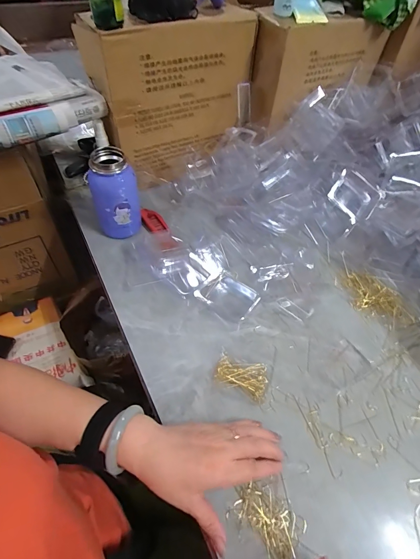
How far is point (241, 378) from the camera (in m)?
0.401
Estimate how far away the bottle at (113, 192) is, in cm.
51.4
